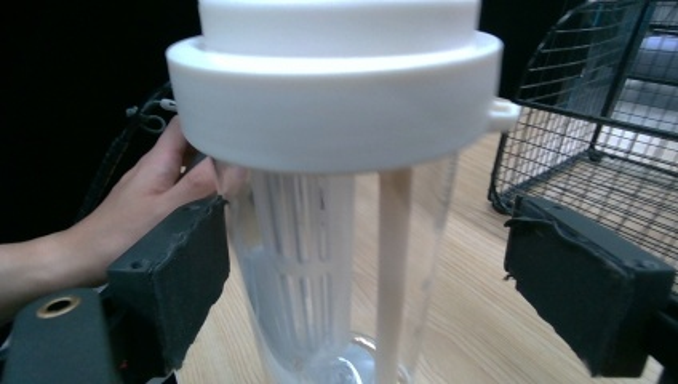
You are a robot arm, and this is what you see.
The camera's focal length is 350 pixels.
Input: Which one is more in the foreground, the point at (443, 258) or the point at (515, 346)?
(A) the point at (443, 258)
(B) the point at (515, 346)
Output: B
Input: Would the point at (667, 196) be farther from the viewpoint than the point at (626, 141)?
(A) No
(B) Yes
Output: A
Input: depth of the point at (590, 167)
(A) 38.6 centimetres
(B) 19.3 centimetres
(C) 77.2 centimetres
Output: A
Input: How far from the camera would you say the point at (622, 170) is?
(A) 67.3 centimetres
(B) 21.3 centimetres
(C) 37.9 centimetres
Output: C
